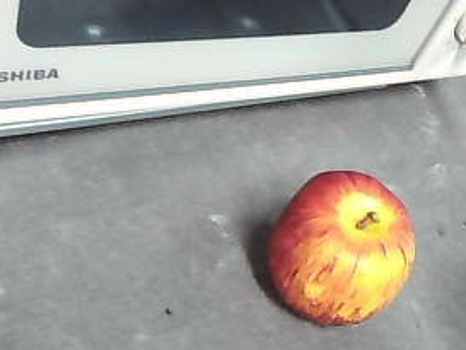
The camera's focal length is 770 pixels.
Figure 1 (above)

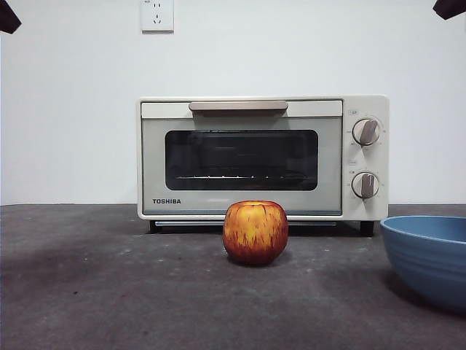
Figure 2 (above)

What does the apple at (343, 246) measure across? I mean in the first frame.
7.7 centimeters.
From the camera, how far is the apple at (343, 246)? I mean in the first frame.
36.9 centimeters.
